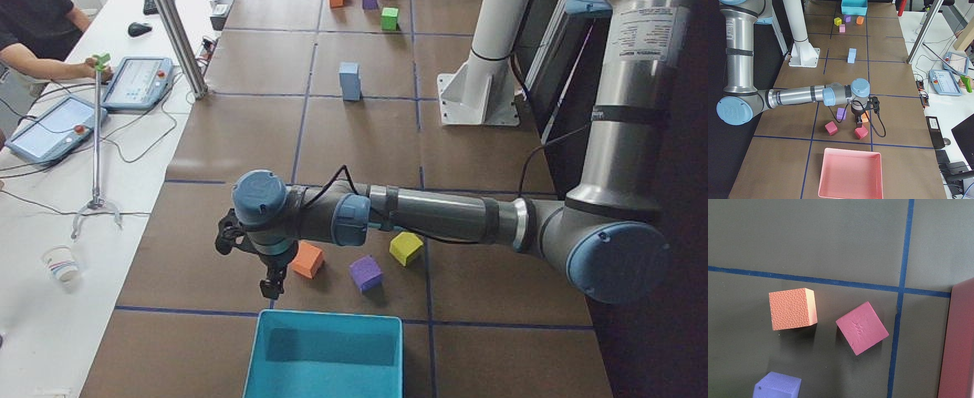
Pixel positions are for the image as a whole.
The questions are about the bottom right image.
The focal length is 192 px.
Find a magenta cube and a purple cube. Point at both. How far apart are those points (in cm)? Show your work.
Magenta cube: at (862, 328), depth ≈ 29.3 cm
Purple cube: at (776, 386), depth ≈ 30.7 cm
Gap across the image ≈ 16.7 cm
Depth gap = 30.7 − 29.3 = 1.4 cm
Straight-line distance = √(gap across the image² + depth gap²) = √(16.7² + 1.4²) = 16.8 cm
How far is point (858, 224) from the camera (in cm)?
35.8
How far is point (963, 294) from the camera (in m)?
0.304
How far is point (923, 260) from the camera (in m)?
0.349
